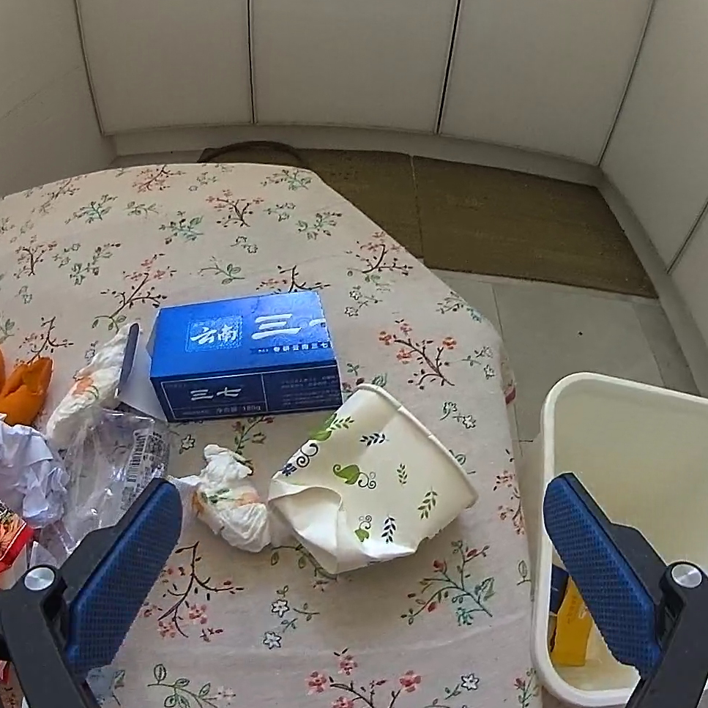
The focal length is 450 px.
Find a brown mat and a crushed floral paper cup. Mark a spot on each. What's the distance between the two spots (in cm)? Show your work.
Brown mat: at (490, 218), depth ~ 83.9 cm
Crushed floral paper cup: at (373, 482), depth ~ 21.5 cm
Gap in the image plane ~ 41.6 cm
Depth gap = 83.9 - 21.5 = 62.4 cm
Distance = sqrt(gap in the image plane**2 + depth gap**2) = sqrt(41.6**2 + 62.4**2) = 75.0 cm
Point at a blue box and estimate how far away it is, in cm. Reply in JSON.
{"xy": [248, 357], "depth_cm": 24.0}
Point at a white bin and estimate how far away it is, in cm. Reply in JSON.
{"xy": [658, 518], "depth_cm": 37.4}
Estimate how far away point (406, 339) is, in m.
0.31
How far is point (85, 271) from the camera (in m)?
0.32
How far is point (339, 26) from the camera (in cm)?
69.4
